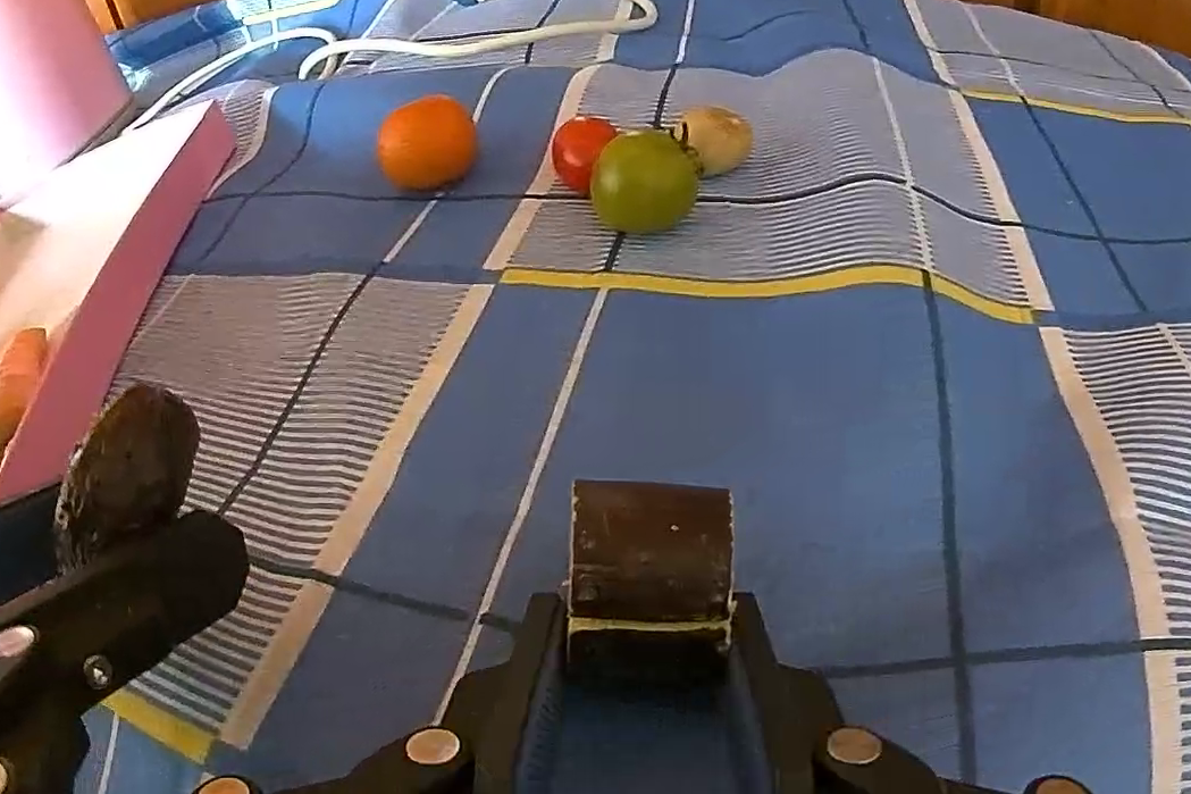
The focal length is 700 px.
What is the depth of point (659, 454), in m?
0.157
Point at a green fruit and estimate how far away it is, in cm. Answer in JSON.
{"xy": [645, 178], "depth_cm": 19.8}
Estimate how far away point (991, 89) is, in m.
0.266
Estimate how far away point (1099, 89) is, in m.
0.268
